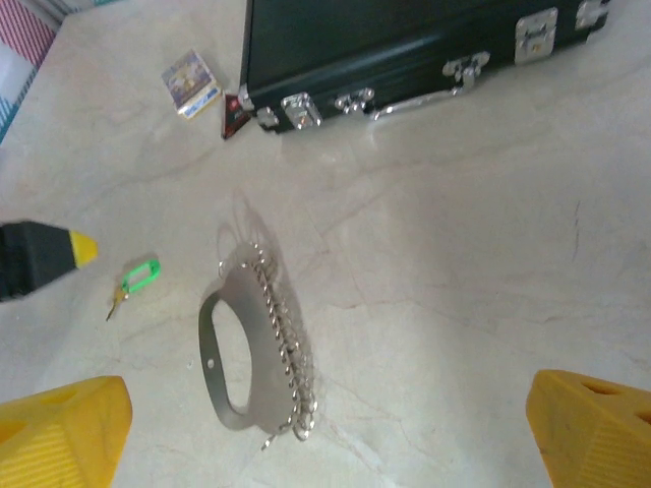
- How much distance separates the camera from the key at pixel [136, 276]? Report lengths in cm. Tell me briefly.
- It's roughly 42.3 centimetres from the lens.
- My fingers vs the key at pixel [136, 276]: how far apart, left to right? Report lengths in cm. Tell me briefly.
- For the key at pixel [136, 276]: 19.8 centimetres to the left.
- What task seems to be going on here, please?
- A gripper with yellow fingers seems to be getting ready to pick up something from the pale surface.
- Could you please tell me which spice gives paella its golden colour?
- Saffron
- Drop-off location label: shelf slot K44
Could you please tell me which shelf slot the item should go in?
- Slot K44
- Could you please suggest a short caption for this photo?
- Robot gripper above assorted tabletop items
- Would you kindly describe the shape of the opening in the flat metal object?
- It is a long, rounded opening, somewhat like a half-moon.
